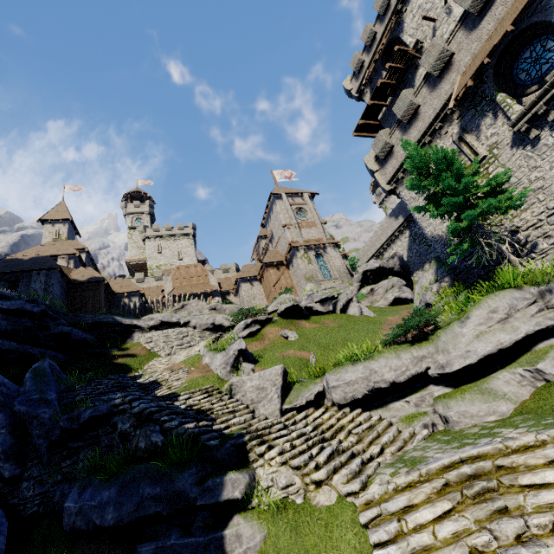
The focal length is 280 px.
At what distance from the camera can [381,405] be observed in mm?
9266

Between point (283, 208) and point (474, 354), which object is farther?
point (283, 208)

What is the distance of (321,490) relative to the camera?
5.82m

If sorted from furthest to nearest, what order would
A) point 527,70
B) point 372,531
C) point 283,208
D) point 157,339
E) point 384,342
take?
point 283,208 > point 157,339 > point 527,70 > point 384,342 > point 372,531

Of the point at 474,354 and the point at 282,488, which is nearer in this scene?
the point at 282,488

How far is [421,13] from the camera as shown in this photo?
24.1 m

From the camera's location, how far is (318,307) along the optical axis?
21.0 meters

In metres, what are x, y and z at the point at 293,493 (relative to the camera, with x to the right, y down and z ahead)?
(0.37, 4.77, 6.10)

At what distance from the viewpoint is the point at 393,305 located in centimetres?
2555

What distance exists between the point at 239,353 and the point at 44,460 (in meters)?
7.55

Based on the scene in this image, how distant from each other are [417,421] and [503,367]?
286cm

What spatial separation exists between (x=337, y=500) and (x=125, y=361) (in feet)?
58.9

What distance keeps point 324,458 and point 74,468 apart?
25.8ft

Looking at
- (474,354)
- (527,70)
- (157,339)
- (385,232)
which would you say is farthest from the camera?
(385,232)

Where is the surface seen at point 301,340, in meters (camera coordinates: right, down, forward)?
(1.46, 3.76, 16.38)

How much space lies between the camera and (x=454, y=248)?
15.2m

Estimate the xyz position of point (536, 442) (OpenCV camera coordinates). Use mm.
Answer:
(4559, 2915, 4871)

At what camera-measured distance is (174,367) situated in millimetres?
14508

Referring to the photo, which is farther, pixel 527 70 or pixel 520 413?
pixel 527 70

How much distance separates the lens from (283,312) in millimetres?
19359

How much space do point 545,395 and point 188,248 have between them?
60762mm

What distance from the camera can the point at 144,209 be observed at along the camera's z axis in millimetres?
65875

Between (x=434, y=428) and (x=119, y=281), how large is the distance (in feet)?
115
